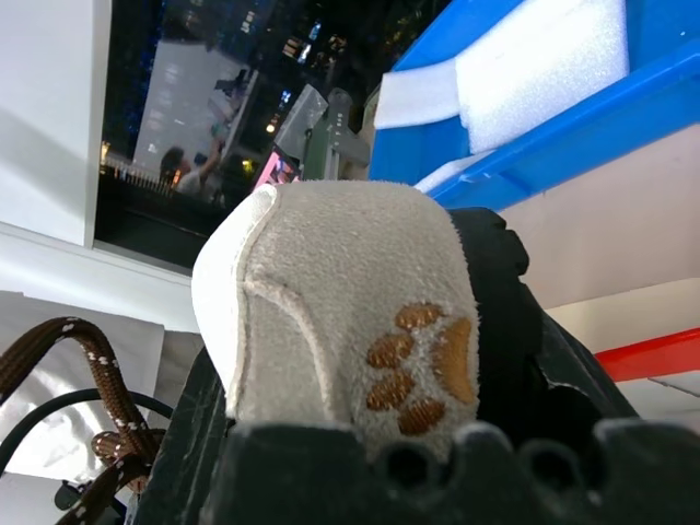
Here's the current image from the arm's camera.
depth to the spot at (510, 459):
5.5 cm
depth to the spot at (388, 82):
52.4 cm
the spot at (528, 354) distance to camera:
6.9 cm
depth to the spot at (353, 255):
6.0 cm
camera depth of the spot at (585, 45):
32.1 cm
